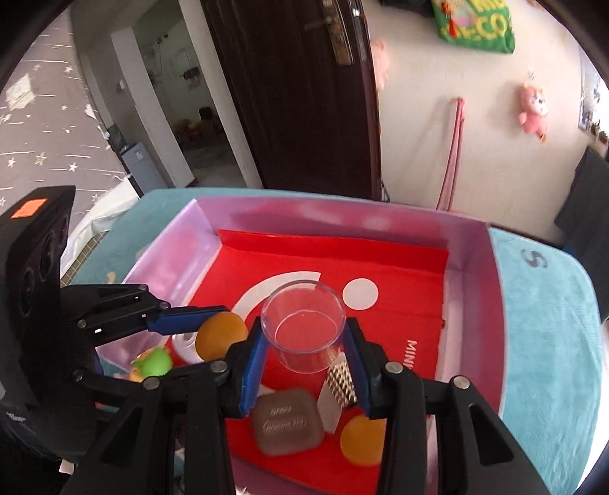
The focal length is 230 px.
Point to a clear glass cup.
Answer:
[304, 320]

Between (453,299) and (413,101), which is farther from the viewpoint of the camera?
(413,101)

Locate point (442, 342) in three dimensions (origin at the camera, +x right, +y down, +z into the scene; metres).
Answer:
(0.108, 0.062, 0.155)

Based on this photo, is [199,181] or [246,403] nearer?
[246,403]

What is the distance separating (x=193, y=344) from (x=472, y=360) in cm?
22.0

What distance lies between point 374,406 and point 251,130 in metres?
1.326

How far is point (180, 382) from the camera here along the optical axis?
6.8 centimetres

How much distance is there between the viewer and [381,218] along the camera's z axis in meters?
0.185

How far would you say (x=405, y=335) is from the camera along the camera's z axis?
0.550 feet

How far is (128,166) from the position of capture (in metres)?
1.479

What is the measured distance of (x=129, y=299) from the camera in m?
0.127

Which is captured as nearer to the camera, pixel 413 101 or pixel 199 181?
pixel 413 101

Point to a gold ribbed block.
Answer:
(340, 376)

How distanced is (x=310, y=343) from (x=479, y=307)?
127 millimetres

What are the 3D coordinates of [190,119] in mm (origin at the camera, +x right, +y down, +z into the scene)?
(-2256, -2849, 3542)

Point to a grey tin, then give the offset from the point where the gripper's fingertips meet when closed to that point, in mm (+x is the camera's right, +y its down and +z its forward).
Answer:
[287, 423], offset (-13, 70, 0)

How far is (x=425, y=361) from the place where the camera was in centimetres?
14.9

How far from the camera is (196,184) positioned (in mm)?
2246

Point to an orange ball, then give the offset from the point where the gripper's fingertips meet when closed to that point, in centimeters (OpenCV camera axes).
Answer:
[223, 333], offset (-5.1, 0.6, 0.3)

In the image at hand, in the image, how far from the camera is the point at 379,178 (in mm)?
864

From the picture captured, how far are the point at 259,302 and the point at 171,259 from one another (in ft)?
0.395

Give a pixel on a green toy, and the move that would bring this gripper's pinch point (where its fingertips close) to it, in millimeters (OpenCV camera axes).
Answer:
(152, 361), offset (-134, 48, 29)
